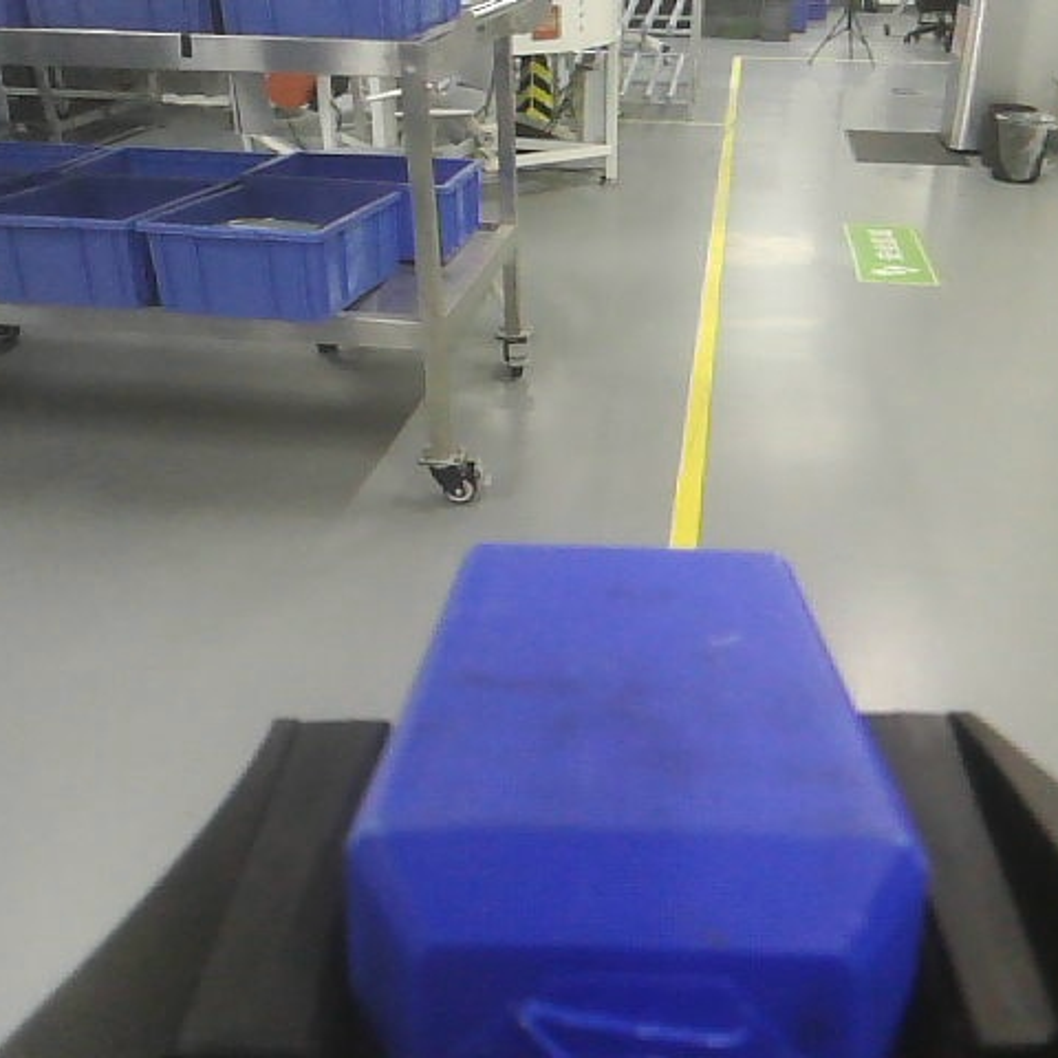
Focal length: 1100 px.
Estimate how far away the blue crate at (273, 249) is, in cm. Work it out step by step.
Actual size ~ 46.3 cm
Edge pixels: (150, 244), (394, 254)
Apparent size = sqrt((394 - 150)**2 + (254 - 244)**2) = 244 px
Depth = focal length * actual size / apparent size = 1100 * 46.3 / 244 = 208.7 cm
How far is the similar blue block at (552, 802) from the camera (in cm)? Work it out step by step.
Actual size ~ 3.9 cm
Edge pixels: (362, 802), (900, 802)
Apparent size = 900 - 362 = 538 px
Depth = focal length * actual size / apparent size = 1100 * 3.9 / 538 = 8.0 cm
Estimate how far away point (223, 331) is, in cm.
203.8
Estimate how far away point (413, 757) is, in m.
0.085
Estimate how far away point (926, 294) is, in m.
3.342
